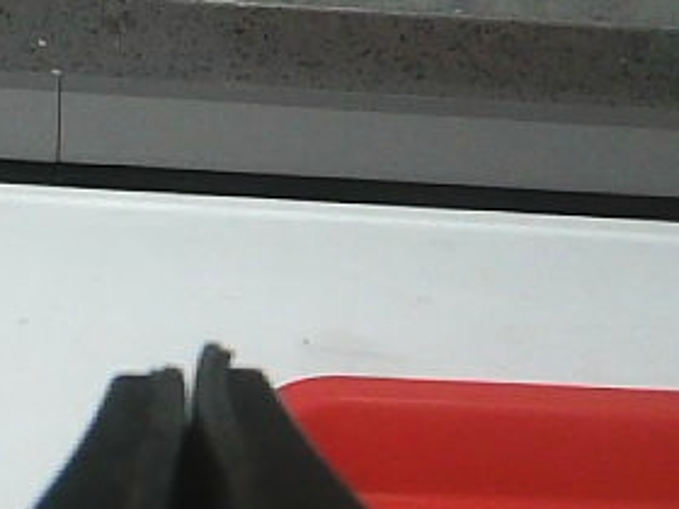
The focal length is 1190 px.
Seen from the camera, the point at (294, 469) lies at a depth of 3.9 in.
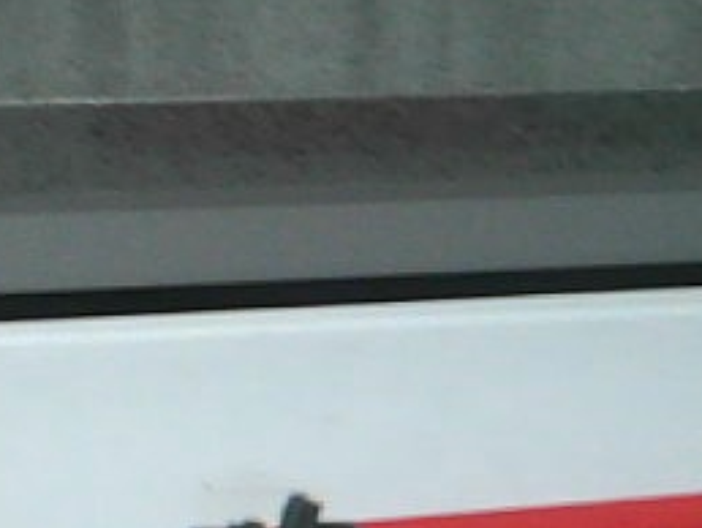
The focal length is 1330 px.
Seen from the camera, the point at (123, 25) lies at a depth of 23.5 in.
